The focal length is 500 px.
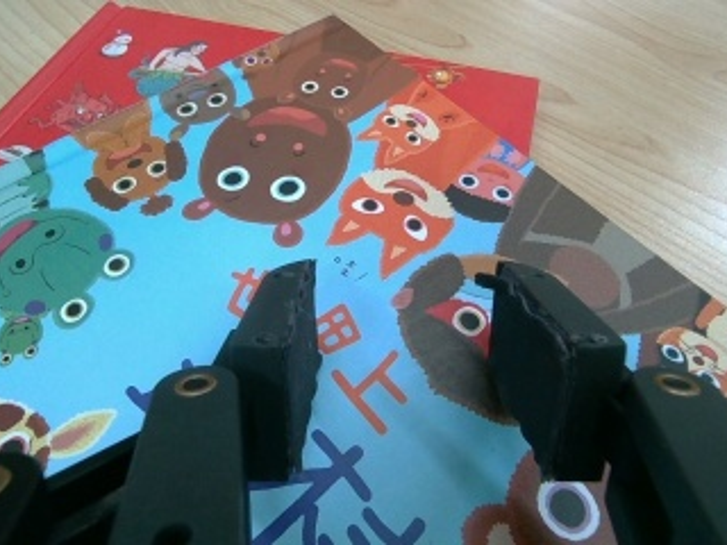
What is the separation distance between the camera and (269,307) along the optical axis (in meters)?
0.08

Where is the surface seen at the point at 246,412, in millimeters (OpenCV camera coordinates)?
(-16, 20, 69)

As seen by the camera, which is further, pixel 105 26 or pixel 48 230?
pixel 105 26

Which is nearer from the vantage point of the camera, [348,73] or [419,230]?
[419,230]

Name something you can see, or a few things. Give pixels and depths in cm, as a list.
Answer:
- cover [112,307]: 11.6 cm

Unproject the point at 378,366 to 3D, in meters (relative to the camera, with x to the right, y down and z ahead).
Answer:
(0.003, 0.021, 0.109)

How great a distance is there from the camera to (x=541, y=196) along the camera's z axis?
134 mm

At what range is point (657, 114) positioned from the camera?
0.18m

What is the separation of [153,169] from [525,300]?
0.360 ft

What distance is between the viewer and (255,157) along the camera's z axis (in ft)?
0.47

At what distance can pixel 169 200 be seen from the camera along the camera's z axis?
0.438ft

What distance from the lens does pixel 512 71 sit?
195 mm

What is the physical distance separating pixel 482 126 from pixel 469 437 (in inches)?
3.64

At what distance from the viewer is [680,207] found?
159 mm

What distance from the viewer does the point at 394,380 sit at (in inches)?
4.22

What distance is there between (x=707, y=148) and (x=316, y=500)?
176mm

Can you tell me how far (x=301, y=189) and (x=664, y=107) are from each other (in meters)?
0.14

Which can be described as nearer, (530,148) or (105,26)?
(530,148)
